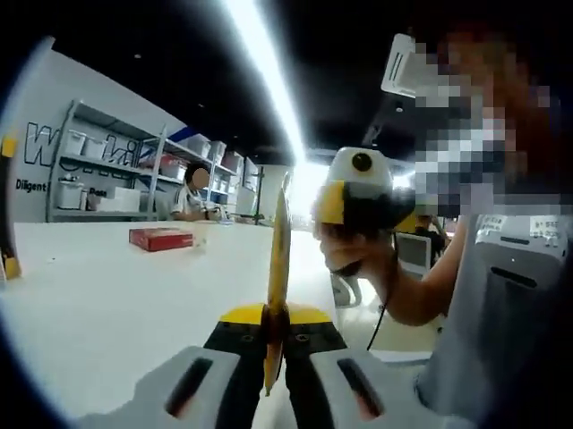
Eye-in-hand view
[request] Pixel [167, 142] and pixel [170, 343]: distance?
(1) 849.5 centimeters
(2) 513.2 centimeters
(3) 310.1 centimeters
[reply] (3)
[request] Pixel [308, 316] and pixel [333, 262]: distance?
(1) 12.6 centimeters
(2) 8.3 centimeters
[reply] (1)
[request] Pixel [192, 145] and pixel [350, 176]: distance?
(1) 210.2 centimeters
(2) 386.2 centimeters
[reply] (2)
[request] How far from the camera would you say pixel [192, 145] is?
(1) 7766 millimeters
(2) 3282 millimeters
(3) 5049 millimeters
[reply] (2)
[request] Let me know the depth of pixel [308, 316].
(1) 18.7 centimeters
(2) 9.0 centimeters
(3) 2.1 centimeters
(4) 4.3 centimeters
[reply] (2)
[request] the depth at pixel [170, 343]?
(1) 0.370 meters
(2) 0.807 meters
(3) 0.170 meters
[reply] (3)
